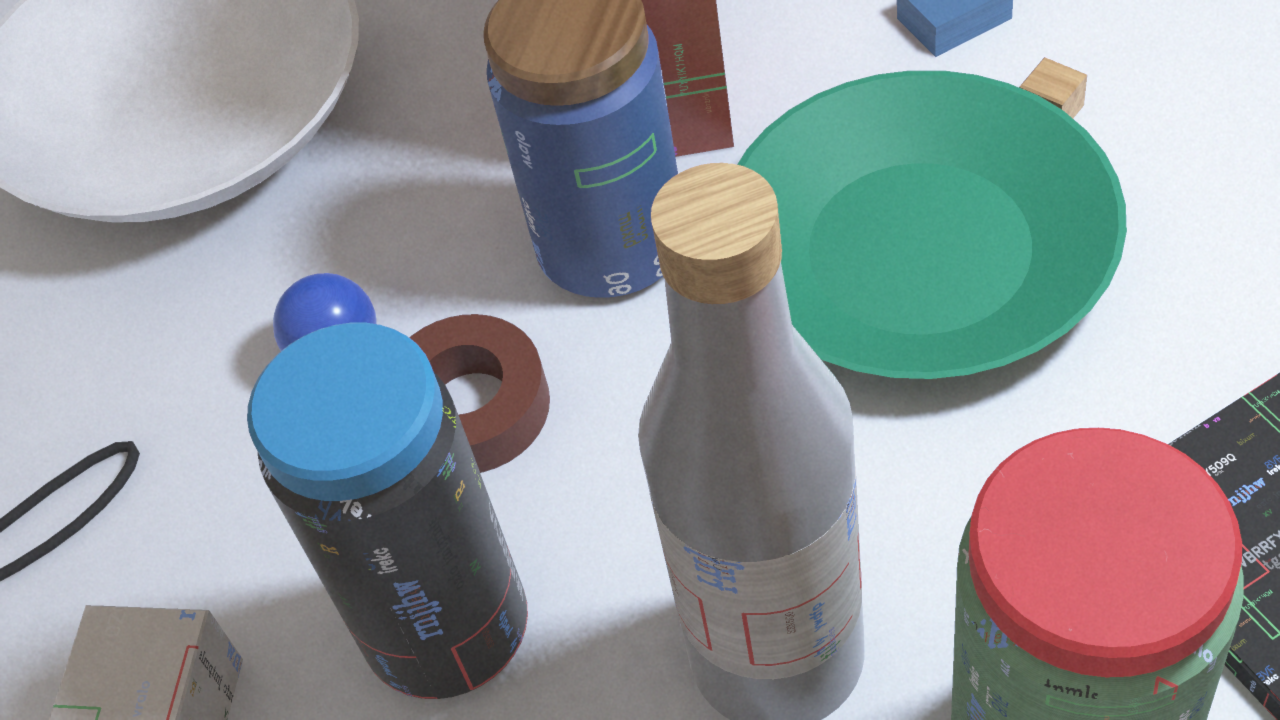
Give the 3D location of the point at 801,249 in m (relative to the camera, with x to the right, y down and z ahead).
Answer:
(0.064, -0.044, 0.695)

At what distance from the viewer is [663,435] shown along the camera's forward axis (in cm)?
47.3

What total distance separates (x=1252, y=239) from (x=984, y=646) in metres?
0.28

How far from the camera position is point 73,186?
75.8cm

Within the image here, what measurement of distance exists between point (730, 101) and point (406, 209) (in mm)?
146

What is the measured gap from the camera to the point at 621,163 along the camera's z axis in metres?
0.64

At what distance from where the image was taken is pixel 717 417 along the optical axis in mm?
455

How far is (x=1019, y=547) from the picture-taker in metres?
0.46

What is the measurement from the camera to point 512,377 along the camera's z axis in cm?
66.0

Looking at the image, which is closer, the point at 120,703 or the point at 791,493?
the point at 791,493

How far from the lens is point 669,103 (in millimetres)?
713

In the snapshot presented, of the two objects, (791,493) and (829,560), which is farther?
(829,560)

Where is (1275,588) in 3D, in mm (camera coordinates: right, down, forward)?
(209, 75, 580)

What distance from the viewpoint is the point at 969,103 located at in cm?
71.3

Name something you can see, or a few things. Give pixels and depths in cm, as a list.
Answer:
- jar [389, 507]: 50.5 cm

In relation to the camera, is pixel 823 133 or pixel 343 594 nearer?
pixel 343 594

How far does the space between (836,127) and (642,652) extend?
0.24m

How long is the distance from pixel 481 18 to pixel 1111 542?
450mm
